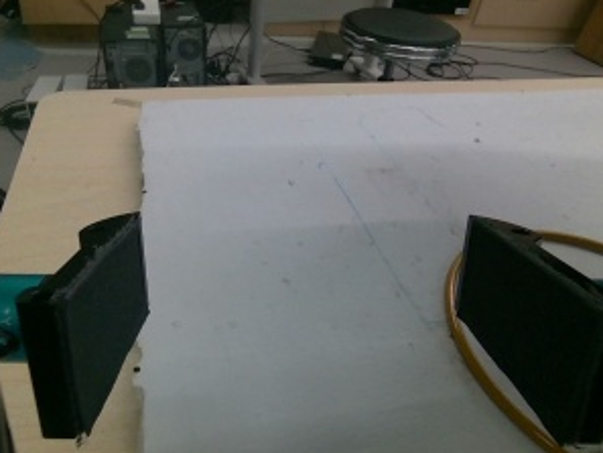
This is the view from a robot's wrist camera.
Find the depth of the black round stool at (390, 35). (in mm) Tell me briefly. I'd estimate 1100 mm.
